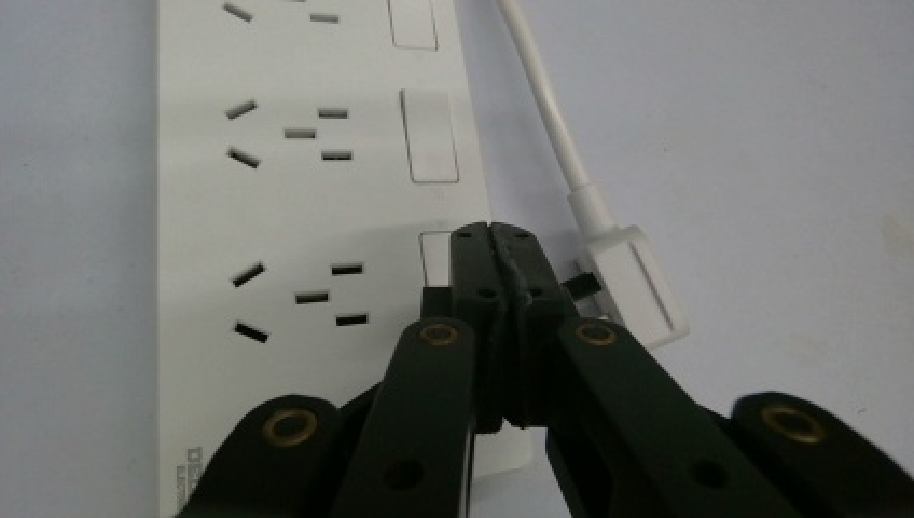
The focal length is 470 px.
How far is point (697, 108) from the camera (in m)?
0.205
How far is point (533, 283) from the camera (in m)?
0.081
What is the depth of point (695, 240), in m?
0.186
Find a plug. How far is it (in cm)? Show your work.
Pixel: (636, 301)
Endpoints: (580, 187), (659, 344)
Size in the image = √((659 - 580)² + (344 - 187)²) = 176 px
Physical size ≈ 5.1 cm
Distance from the camera = focal length · physical size / size in the image = 470 · 5.1 / 176 = 13.6 cm
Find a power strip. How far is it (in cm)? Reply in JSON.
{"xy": [322, 182], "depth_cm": 12.3}
